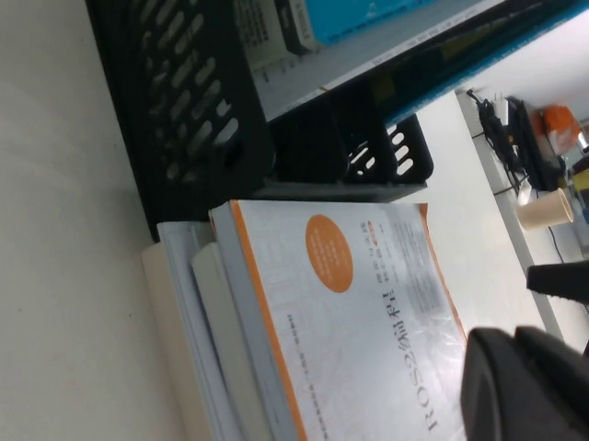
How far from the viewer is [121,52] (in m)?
0.389

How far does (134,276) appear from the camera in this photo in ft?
1.140

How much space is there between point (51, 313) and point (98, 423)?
2.46 inches

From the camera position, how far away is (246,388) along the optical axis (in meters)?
0.310

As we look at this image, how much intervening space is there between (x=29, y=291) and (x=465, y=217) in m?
0.749

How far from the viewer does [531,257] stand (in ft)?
3.906

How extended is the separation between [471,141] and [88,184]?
93.2 centimetres

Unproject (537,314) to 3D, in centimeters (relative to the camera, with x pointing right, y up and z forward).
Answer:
(45.6, -16.1, 103.9)

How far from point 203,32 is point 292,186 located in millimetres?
109

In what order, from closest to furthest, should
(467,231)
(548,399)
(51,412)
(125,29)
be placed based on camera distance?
1. (548,399)
2. (51,412)
3. (125,29)
4. (467,231)

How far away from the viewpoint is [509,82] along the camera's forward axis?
51.25 inches

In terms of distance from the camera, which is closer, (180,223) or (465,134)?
(180,223)

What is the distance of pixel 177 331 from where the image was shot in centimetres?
34.7

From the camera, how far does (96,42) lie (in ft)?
1.310

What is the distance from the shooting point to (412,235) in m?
0.507

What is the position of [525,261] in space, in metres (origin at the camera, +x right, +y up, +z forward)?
(0.487, -0.069, 1.165)

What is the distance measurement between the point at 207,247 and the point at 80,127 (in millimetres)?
121

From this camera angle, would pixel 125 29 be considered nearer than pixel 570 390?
No

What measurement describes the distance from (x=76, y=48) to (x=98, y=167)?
0.091 metres

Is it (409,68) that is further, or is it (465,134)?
(465,134)

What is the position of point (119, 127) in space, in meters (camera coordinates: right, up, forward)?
(-0.119, 0.070, 0.386)

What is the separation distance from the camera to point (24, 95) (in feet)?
1.107

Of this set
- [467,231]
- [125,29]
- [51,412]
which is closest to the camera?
[51,412]
